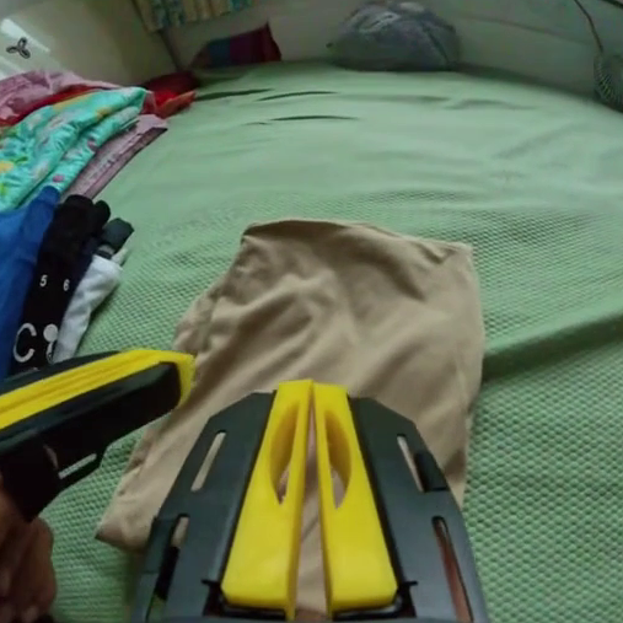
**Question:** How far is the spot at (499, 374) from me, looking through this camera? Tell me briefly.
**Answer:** It's about 32.4cm away.

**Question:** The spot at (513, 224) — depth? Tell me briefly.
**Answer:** I'd estimate 47.1cm.

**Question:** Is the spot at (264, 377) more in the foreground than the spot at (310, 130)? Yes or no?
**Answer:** Yes

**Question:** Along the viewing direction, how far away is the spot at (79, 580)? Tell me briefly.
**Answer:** Depth: 25.9cm.

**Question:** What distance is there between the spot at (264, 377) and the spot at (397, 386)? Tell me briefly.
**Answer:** Roughly 13.0cm.

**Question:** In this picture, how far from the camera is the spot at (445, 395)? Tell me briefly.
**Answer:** Roughly 29.4cm.

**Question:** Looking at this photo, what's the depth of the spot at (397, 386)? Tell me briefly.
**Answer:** Approximately 31.3cm.

